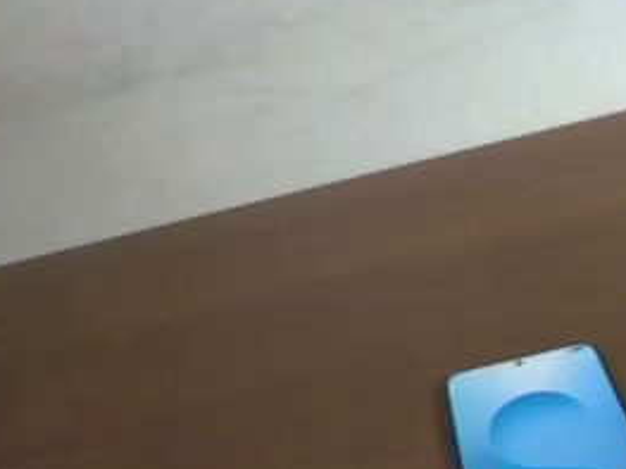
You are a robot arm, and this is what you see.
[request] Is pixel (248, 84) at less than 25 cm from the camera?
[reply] No.
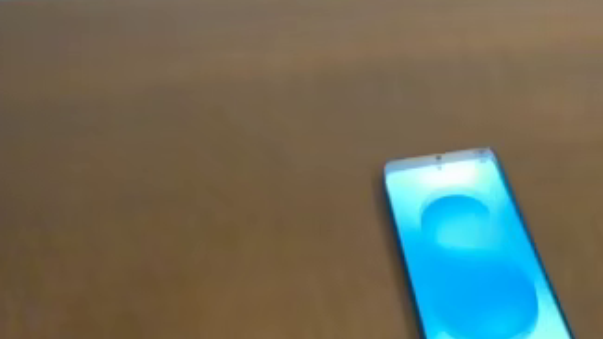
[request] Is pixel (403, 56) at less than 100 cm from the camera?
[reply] Yes.
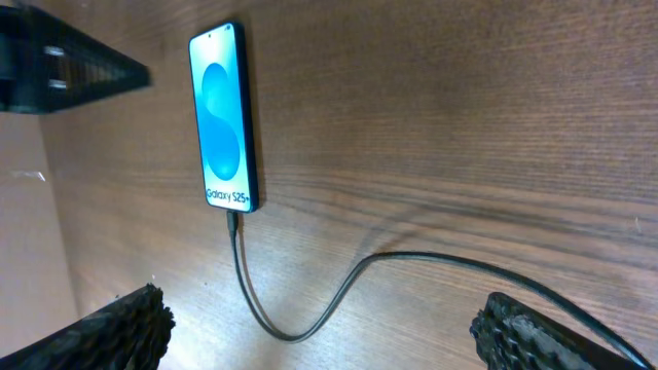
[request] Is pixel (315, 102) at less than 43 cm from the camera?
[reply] Yes.
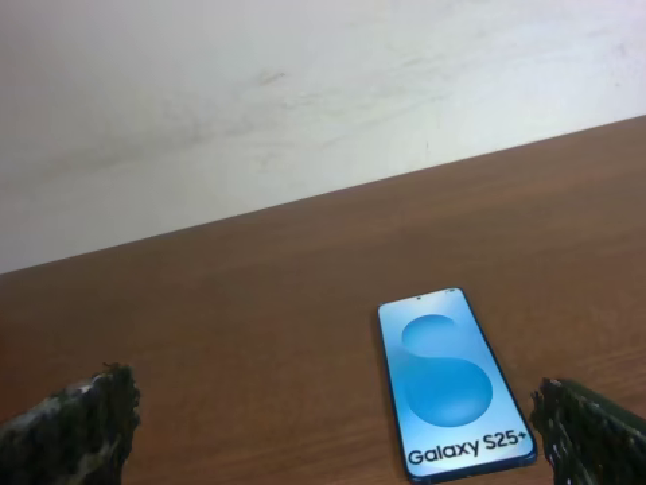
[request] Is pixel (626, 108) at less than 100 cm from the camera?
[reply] Yes.
